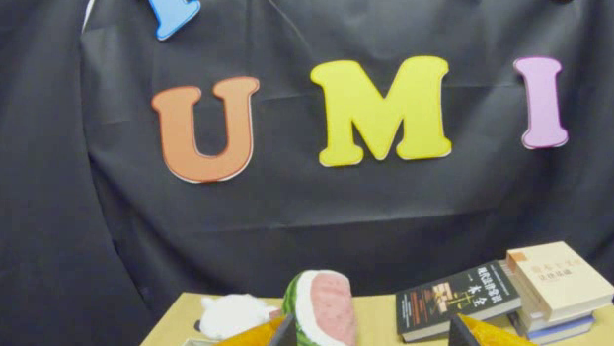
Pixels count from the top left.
The estimated depth of the watermelon-slice plush toy at (324, 319) from the camera is 20.5 inches.
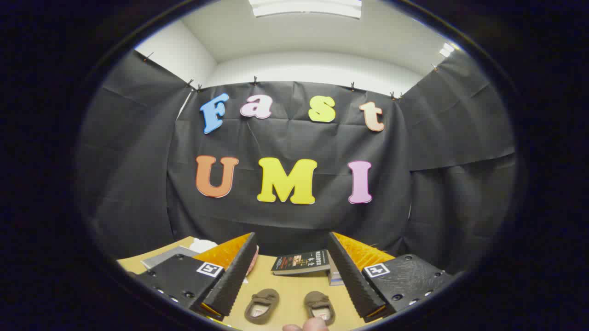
The estimated depth of the point at (206, 151) from the camera is 36.7 inches.
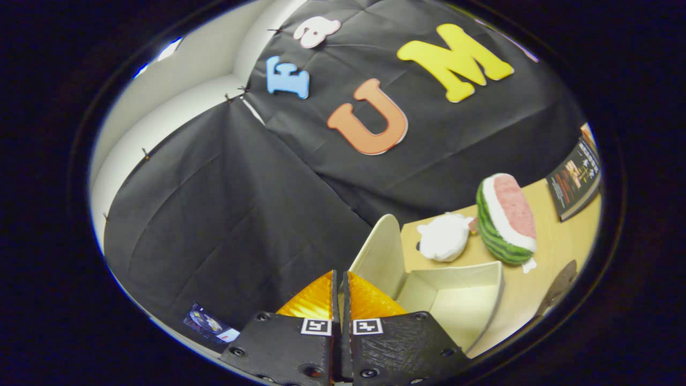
The estimated depth of the point at (319, 135) from the camera is 32.9 inches.
